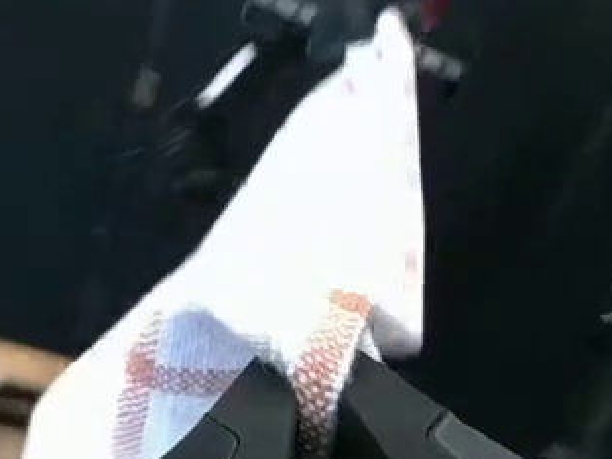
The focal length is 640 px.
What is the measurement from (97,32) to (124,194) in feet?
1.17

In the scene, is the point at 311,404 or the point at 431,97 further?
the point at 431,97

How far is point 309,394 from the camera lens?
0.278 ft

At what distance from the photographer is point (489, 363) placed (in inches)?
62.69

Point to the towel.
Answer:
[307, 225]

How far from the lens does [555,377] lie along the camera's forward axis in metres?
1.60

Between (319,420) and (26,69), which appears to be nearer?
(319,420)

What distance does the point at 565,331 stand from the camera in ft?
5.12

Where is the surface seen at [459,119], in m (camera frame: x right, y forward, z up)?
(0.327, 1.415, 0.237)

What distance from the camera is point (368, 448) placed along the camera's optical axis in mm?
71

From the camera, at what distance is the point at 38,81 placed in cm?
135.6

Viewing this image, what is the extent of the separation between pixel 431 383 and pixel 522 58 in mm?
791

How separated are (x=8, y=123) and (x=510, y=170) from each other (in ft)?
3.69

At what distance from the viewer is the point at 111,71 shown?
1.34m

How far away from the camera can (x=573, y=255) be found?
4.927 ft

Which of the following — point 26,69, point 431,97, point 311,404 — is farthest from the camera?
point 26,69

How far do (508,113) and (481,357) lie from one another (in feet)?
1.94

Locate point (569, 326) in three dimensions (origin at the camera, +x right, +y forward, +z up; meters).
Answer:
(0.621, 1.555, -0.230)
